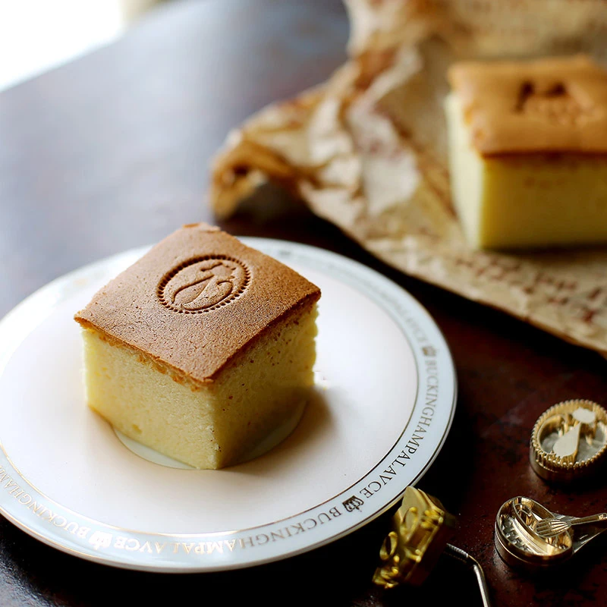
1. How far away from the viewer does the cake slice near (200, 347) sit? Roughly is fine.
17 inches
